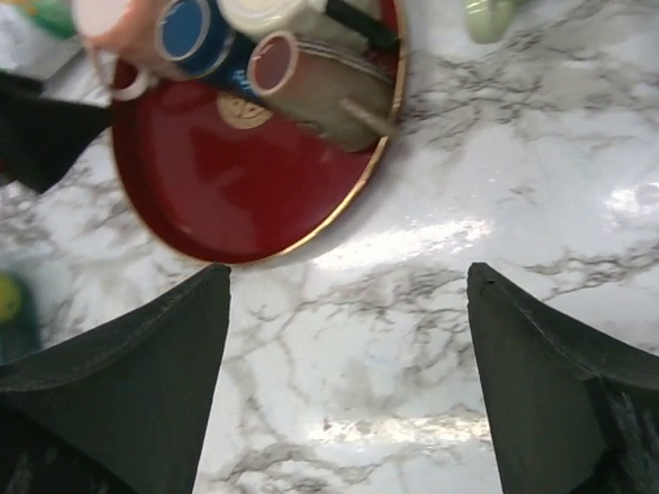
Q: If a robot asked for the item further right, in the camera's view, chose wrongly, which did it take, the pink mug at (119, 0) or the brown mug at (314, 82)?
A: the pink mug
Q: Splitting the picture with one vertical line so the brown mug at (314, 82) and the dark blue mug at (195, 37) land on different sides, which side gets the dark blue mug at (195, 37): left or right?
A: left
